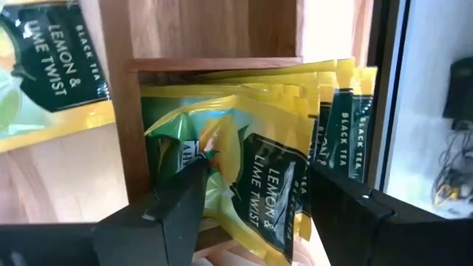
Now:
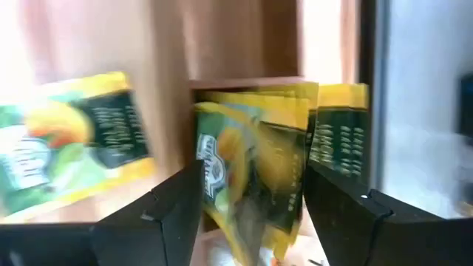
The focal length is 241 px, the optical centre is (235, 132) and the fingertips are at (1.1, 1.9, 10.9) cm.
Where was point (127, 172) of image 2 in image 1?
[76, 119]
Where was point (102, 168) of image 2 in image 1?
[42, 109]
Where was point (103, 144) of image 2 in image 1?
[44, 77]
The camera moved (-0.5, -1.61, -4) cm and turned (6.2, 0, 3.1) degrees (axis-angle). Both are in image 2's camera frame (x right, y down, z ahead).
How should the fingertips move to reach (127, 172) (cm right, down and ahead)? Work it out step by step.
In image 1: (76, 119)
Lens distortion: small
With the camera's turn undone = (76, 119) rotated by (-6.2, 0, -3.1) degrees = (76, 154)
Parallax in x = 76 − 127 = -51 px
Pixels from centre = 76 − 235 = -159 px
Depth = (focal length × move right − pixels from centre × move ahead) / parallax = (241 × (-0.5) − (-159) × (-4)) / (-51) = (-120.5 − 636) / (-51) = -756.5 / (-51) = 14.8 cm
Right of the camera = (x − centre x) × depth / focal length = (127 − 235) × 14.8 / 241 = -6.6 cm
Down from the camera = (y − centre y) × depth / focal length = (172 − 132) × 14.8 / 241 = 2.5 cm
Offset = (right, down, depth) − fingertips = (-6.6, 2.5, 14.8) − (1.1, 1.9, 10.9) = (-7.7, 0.6, 3.9) cm
Between the fingers? no
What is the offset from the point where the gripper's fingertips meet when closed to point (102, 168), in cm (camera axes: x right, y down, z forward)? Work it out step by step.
In image 1: (42, 109)
Lens distortion: small
With the camera's turn undone = (42, 109) rotated by (-6.2, 0, -3.1) degrees = (42, 146)
Parallax in x = 42 − 102 = -60 px
Pixels from centre = 42 − 235 = -193 px
Depth = (focal length × move right − pixels from centre × move ahead) / parallax = (241 × (-0.5) − (-193) × (-4)) / (-60) = (-120.5 − 772) / (-60) = -892.5 / (-60) = 14.9 cm
Right of the camera = (x − centre x) × depth / focal length = (102 − 235) × 14.9 / 241 = -8.2 cm
Down from the camera = (y − centre y) × depth / focal length = (168 − 132) × 14.9 / 241 = 2.2 cm
Offset = (right, down, depth) − fingertips = (-8.2, 2.2, 14.9) − (1.1, 1.9, 10.9) = (-9.3, 0.3, 4.0) cm
Between the fingers? no
